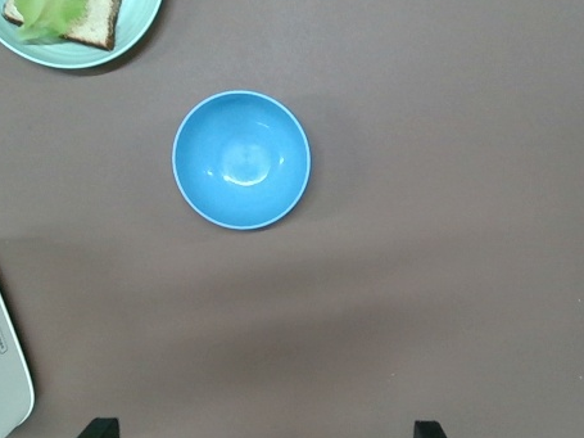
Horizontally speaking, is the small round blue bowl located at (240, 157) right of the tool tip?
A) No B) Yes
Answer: A
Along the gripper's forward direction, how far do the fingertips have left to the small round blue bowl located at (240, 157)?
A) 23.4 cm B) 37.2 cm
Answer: B
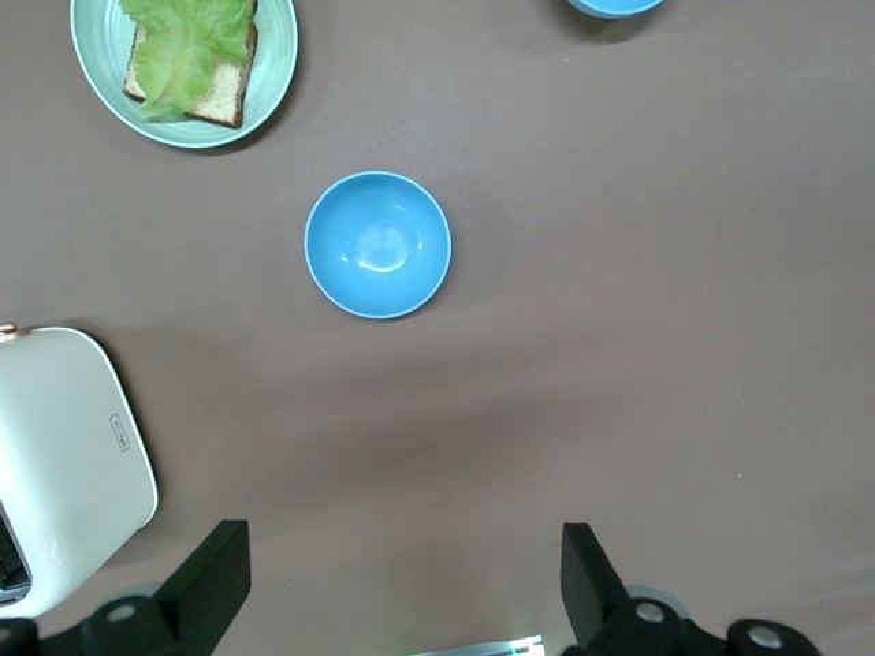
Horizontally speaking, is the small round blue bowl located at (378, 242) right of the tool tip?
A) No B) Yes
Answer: A
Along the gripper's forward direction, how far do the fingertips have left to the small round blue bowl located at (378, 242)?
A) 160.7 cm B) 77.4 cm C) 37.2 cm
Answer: C
